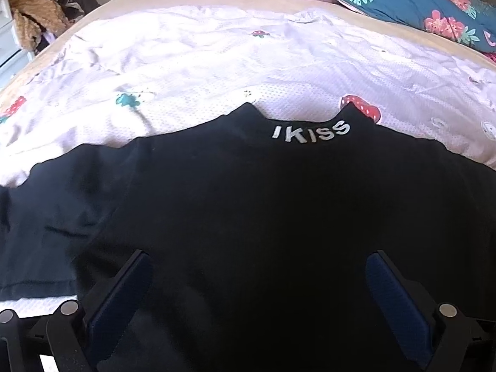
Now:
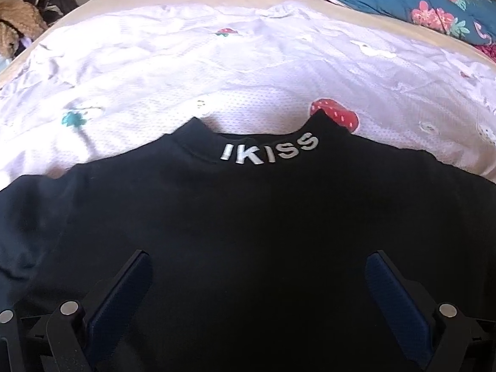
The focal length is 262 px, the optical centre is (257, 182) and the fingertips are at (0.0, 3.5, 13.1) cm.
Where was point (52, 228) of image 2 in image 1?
[116, 190]
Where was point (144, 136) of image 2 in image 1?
[198, 118]
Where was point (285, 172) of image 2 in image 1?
[323, 152]
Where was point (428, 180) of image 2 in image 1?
[439, 168]
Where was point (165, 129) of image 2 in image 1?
[217, 113]
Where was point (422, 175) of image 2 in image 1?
[435, 163]
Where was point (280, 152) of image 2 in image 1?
[319, 135]
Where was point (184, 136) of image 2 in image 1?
[239, 117]
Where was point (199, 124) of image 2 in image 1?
[252, 108]
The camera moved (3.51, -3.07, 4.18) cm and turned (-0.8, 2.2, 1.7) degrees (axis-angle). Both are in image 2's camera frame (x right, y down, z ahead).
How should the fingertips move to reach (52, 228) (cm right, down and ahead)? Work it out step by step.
Same point in image 1: (116, 190)
Lens distortion: too large to triangulate
Depth: about 16.8 cm
Right of the camera: about -17.2 cm
Down from the camera: about 3.9 cm
Offset = (right, down, depth) - fingertips = (-17.2, 3.9, 16.8) - (0.0, 3.5, 13.1) = (-17.2, 0.4, 3.7) cm
Would closing now pinch that exact spot? no
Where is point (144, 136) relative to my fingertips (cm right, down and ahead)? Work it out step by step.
Same point in image 1: (198, 118)
Lens distortion: too large to triangulate
Depth: about 25.5 cm
Right of the camera: about -11.9 cm
Down from the camera: about -4.8 cm
Offset = (right, down, depth) - fingertips = (-11.9, -4.8, 25.5) - (0.0, 3.5, 13.1) = (-11.9, -8.3, 12.4) cm
Would closing now pinch that exact spot? no
